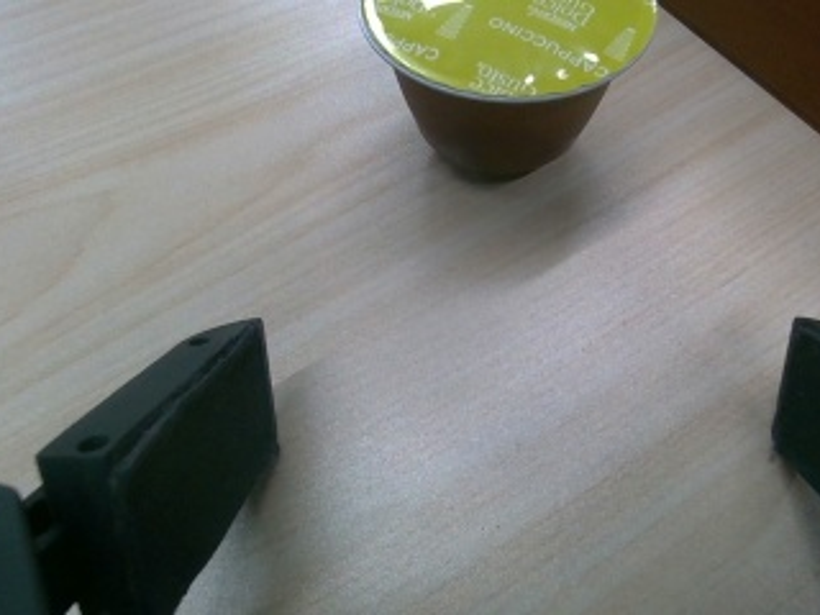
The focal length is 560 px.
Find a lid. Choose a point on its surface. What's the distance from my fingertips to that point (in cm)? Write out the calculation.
Where the fingertips would meet: pixel (516, 344), depth ≈ 11.4 cm
Lid: pixel (485, 47), depth ≈ 10.1 cm
Forward = object depth - fingertip depth = 10.1 - 11.4 = -1.3 cm
Right of the fingertips ≈ -0.7 cm
Down from the fingertips ≈ -5.5 cm
Distance = √(forward² + right² + down²) = √((-1.3)² + (-0.7)² + (-5.5)²) = 5.7 cm
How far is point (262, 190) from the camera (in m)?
0.13
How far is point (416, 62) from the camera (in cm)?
9.9
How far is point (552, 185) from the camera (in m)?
0.13
